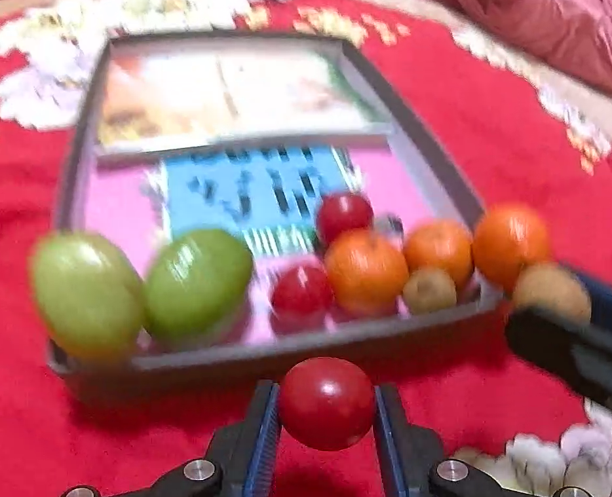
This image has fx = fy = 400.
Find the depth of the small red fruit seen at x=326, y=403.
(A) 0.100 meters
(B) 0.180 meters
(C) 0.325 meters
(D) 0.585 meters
(A)
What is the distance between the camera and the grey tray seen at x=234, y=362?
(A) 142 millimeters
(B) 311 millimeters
(A)
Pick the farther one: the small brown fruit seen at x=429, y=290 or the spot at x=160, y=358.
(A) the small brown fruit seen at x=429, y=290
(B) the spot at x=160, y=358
(A)
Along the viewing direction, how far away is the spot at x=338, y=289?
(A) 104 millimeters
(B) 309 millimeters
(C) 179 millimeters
(C)
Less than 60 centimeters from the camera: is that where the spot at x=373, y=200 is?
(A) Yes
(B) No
(A)
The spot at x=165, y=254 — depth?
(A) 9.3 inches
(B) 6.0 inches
(B)
